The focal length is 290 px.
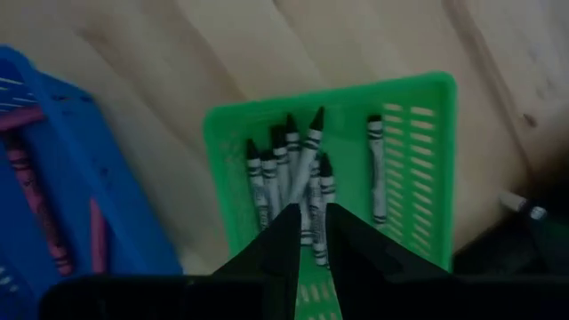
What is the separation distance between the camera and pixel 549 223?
198 mm

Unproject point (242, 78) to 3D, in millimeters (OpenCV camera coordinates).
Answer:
(-26, -48, 167)

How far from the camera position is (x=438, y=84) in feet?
0.405

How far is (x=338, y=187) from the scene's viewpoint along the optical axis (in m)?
0.192

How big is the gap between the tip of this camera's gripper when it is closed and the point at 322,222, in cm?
7.9

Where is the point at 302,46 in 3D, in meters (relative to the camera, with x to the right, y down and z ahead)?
(0.009, -0.066, 0.166)

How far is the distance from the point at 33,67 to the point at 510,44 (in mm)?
252

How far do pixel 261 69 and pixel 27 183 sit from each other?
0.480 ft

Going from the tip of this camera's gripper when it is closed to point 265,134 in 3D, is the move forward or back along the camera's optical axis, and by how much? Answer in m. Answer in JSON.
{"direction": "forward", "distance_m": 0.061}

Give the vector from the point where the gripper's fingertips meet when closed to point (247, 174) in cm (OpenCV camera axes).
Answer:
(-3.4, -1.1, 6.2)

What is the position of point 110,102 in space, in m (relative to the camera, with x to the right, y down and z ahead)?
(-0.099, -0.033, 0.160)

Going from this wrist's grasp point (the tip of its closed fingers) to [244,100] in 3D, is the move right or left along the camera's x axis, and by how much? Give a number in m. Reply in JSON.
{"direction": "left", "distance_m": 0.036}

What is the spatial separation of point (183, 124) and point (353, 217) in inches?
4.76

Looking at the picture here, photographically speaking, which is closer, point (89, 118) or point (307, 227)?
point (89, 118)

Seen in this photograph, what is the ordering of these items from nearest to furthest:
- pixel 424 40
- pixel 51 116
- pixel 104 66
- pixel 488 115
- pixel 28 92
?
pixel 51 116 < pixel 28 92 < pixel 104 66 < pixel 424 40 < pixel 488 115

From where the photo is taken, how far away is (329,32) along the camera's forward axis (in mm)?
166

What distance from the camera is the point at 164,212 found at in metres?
0.183

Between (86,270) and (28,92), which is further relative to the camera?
(86,270)

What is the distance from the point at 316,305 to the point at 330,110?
0.393ft

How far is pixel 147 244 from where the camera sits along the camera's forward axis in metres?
0.145

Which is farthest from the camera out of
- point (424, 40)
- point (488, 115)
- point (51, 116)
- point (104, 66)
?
point (488, 115)

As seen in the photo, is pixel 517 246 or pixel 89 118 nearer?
pixel 89 118

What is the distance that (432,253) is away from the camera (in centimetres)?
15.8

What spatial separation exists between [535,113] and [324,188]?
162 mm

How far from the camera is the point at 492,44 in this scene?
7.17 inches

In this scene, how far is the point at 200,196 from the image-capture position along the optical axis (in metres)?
0.184

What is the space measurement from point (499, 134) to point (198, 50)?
8.17 inches
